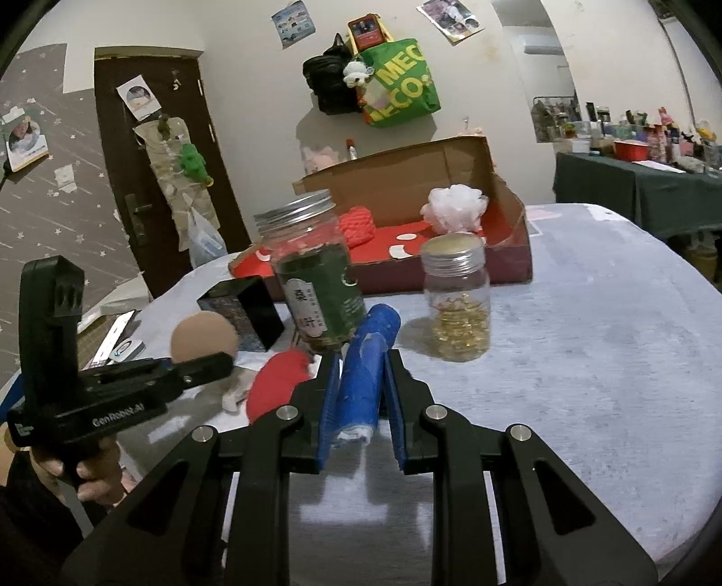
Along the camera's viewing axis, the rolled blue cloth near [366, 361] is 11.3cm out.
From the viewpoint of this photo, point [215, 162] is 144.0cm away.
The depth of the pale blue tablecloth near [587, 361] is 13.0cm.
The red knitted ball near [357, 226] is at a depth of 43.9cm.
The distance from the camera to point [213, 408] is 19.3cm.
The scene depth at point [584, 250] is 24.3cm.
